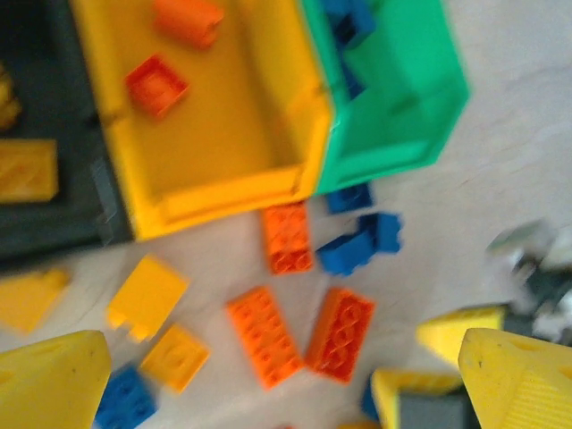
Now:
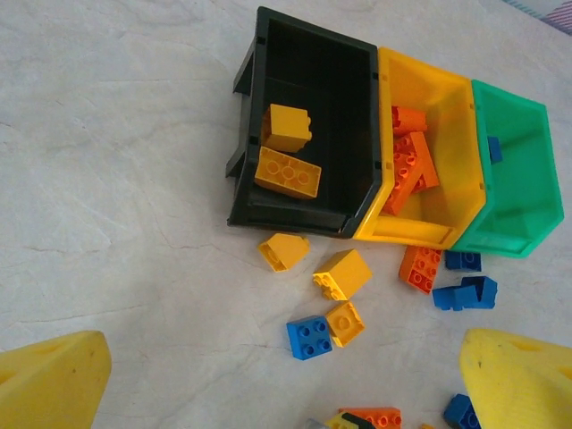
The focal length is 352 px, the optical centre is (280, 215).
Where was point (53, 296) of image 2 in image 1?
out of view
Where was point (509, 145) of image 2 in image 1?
[384, 0]
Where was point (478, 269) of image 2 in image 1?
[370, 204]
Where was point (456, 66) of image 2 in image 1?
out of view
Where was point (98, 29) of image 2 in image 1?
out of view
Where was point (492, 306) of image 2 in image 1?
[396, 249]
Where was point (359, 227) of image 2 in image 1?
[134, 224]
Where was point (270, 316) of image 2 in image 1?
hidden
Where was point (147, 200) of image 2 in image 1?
out of view
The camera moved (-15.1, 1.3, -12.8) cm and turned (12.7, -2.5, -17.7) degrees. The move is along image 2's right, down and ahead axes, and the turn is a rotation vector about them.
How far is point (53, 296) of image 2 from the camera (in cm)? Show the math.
In image 1: out of view, so can't triangulate
Depth ~ 26.2 cm
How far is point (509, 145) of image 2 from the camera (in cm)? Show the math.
In image 1: (384, 0)
Lens distortion: small
Corrected for the turn = (384, 0) rotated by (-12.7, 2.5, 17.7) degrees = (435, 131)
Parallax in x = 435 - 509 = -74 px
Pixels from centre = 435 - 280 = 155 px
Depth = (focal length * move right - pixels from centre * move ahead) / parallax = (352 * (-15.1) - 155 * (-12.8)) / (-74) = (-5315.2 - (-1984)) / (-74) = -3331.2 / (-74) = 45.0 cm
